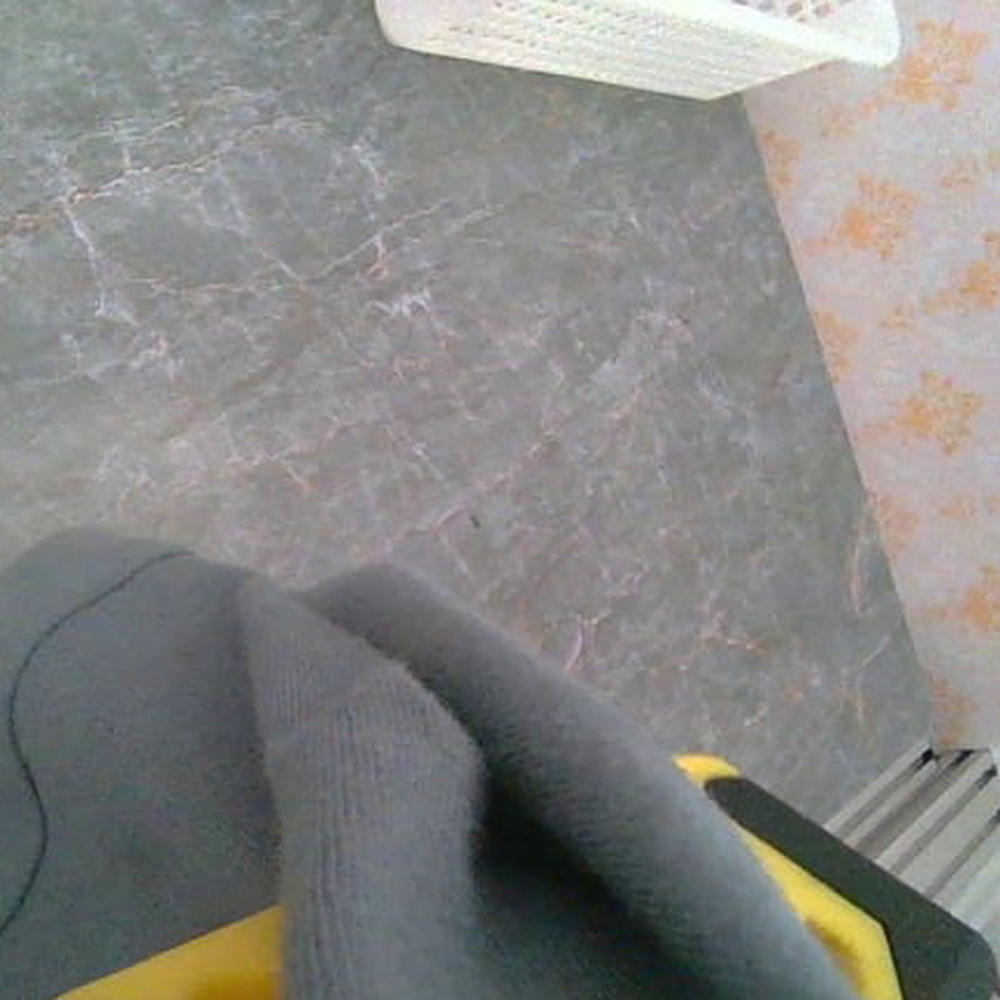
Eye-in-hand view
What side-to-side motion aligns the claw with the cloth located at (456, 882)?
0.005 m to the right.
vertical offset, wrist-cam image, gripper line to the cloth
0.016 m up.
